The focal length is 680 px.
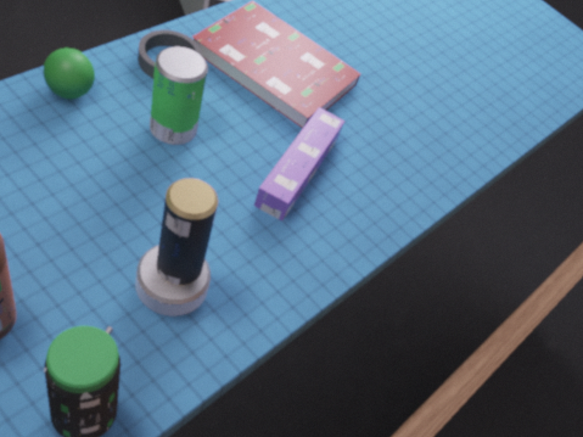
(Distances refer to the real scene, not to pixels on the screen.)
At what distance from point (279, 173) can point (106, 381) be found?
405mm

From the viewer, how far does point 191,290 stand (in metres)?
0.776

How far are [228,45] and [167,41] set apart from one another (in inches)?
3.69

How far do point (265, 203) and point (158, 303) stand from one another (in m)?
0.214

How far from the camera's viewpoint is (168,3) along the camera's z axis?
235.3cm

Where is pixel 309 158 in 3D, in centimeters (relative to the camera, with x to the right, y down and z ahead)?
(2.6, -8.3, 94.2)

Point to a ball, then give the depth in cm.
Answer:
(68, 73), 90.8 cm

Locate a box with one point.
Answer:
(298, 164)

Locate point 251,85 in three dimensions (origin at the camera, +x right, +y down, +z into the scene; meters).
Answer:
(-0.061, -0.203, 1.048)

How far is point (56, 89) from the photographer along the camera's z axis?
920mm

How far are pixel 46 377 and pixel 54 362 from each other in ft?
0.070

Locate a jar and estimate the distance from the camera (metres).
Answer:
(83, 382), 0.580 metres

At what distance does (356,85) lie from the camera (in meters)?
1.124

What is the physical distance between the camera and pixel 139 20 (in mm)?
2263

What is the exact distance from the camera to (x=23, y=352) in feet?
2.373

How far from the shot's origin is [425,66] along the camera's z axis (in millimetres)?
1203

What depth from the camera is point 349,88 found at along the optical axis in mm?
1112
